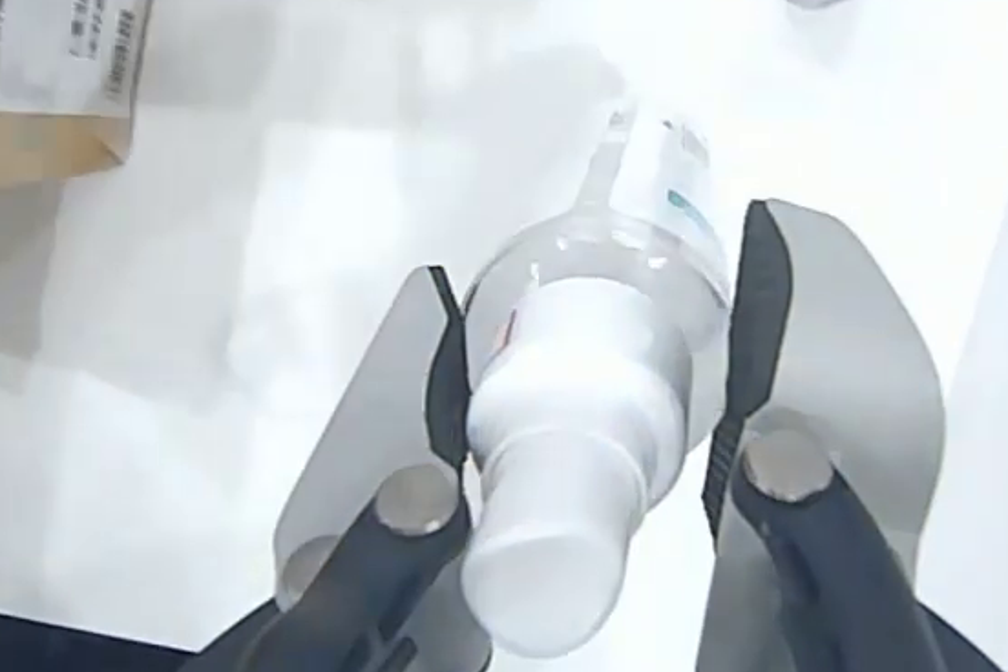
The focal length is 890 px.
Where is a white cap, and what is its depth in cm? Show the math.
Pixel: (561, 493)
Endpoints: (517, 651), (583, 431)
Span in pixels = sqrt((583 - 517)^2 + (651 - 431)^2) = 230 px
Real span: about 2.2 cm
Depth = focal length * real span / span in pixels = 890 * 2.2 / 230 = 8.5 cm
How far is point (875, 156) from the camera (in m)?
0.355
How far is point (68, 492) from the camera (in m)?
0.359
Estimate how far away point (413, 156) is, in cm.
34.8
